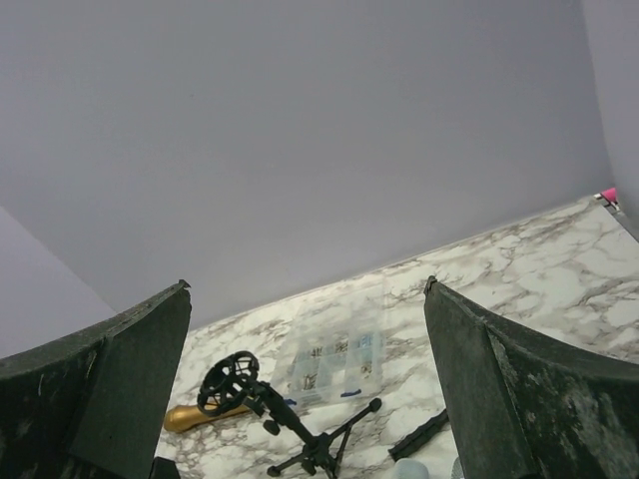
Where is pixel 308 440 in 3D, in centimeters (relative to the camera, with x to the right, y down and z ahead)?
(-1.8, 25.2, 49.4)

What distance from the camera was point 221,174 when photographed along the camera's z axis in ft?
2.625

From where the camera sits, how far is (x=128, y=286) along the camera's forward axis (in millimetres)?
1019

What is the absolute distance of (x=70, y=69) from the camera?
2.355ft

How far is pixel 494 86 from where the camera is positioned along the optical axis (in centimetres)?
64.8

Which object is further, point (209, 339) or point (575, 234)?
point (209, 339)

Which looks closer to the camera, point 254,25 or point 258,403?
point 258,403

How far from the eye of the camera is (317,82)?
67.8 cm

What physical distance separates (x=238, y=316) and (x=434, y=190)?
0.577 meters

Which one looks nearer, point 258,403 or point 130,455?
point 130,455

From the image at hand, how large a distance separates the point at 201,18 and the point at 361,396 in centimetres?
66.9

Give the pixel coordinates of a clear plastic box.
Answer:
[334,364]

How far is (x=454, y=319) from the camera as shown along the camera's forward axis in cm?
11.6

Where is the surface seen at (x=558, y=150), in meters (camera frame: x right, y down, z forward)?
(0.422, -0.163, 0.693)

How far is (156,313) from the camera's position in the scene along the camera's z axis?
4.72 inches

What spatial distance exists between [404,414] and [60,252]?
0.912 metres

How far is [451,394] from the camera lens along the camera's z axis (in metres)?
0.120

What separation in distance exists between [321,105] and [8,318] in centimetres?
80.3
